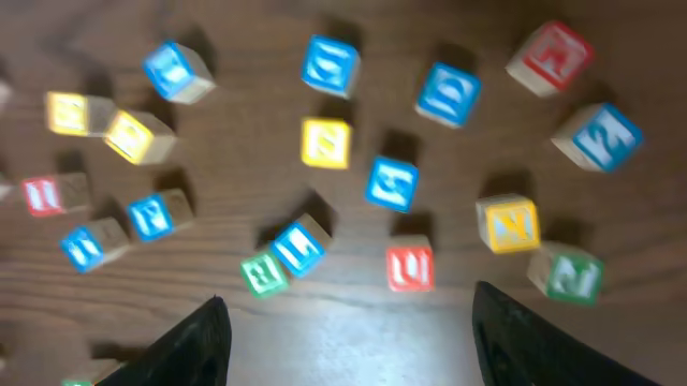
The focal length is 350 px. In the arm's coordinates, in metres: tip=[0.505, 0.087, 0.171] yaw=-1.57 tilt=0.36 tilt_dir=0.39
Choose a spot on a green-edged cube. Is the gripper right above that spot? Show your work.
Green-edged cube: pixel (263, 273)
Where the gripper would land: (374, 215)
Error right in the picture ≈ -0.079 m
Error up in the picture ≈ -0.042 m
Picture right, in the arm's axes = (cos(yaw), sin(yaw)) = (cos(-1.57), sin(-1.57)) = (0.001, -1.000)
Picture up, in the arm's axes = (-sin(yaw), cos(yaw)) = (1.000, 0.001)
Move = error right × picture right + error up × picture up = -0.079 × (0.001, -1.000) + (-0.042) × (1.000, 0.001) = (-0.042, 0.079) m
New position = tip + move = (0.505, 0.087) + (-0.042, 0.079) = (0.463, 0.166) m
Length of the move = √((-0.042)² + 0.079²) = 0.089 m
Lined up (within 0.02 m)? 0.089 ≥ 0.02, so no
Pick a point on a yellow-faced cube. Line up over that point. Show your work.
Yellow-faced cube: pixel (325, 150)
Where the gripper would land: (374, 215)
Error right in the picture ≈ -0.031 m
Error up in the picture ≈ 0.049 m
Picture right, in the arm's axes = (cos(yaw), sin(yaw)) = (cos(-1.57), sin(-1.57)) = (0.001, -1.000)
Picture up, in the arm's axes = (-sin(yaw), cos(yaw)) = (1.000, 0.001)
Move = error right × picture right + error up × picture up = -0.031 × (0.001, -1.000) + 0.049 × (1.000, 0.001) = (0.049, 0.031) m
New position = tip + move = (0.505, 0.087) + (0.049, 0.031) = (0.554, 0.118) m
Length of the move = √(0.049² + 0.031²) = 0.058 m
Already lined up (within 0.02 m)? 0.058 ≥ 0.02, so no
